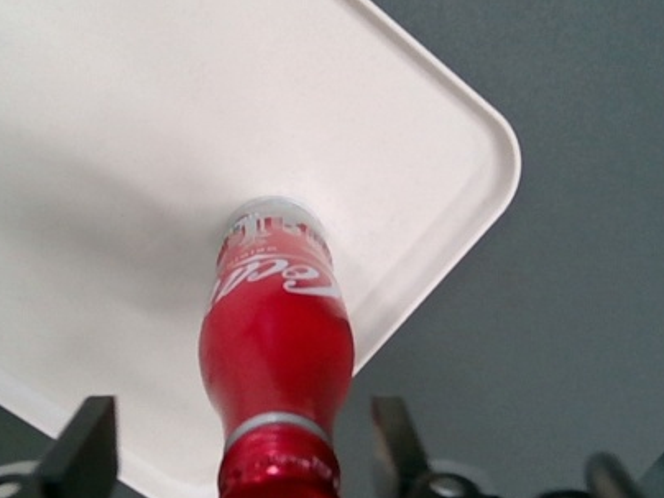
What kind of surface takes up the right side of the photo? It is a plain, dark grey surface.
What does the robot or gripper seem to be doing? Handling a bottle over a tray
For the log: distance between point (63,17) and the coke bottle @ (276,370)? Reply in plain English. Point (63,17) and the coke bottle @ (276,370) sit about 184 mm from each other.
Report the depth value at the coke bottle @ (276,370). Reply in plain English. From the viewpoint of this photo, the coke bottle @ (276,370) is 177 mm away.
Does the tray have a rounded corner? Yes, it does
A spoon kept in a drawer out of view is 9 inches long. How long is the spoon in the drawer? 9 inches
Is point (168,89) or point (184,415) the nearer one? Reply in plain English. Out of point (168,89) and point (184,415), closest to the camera is point (168,89).
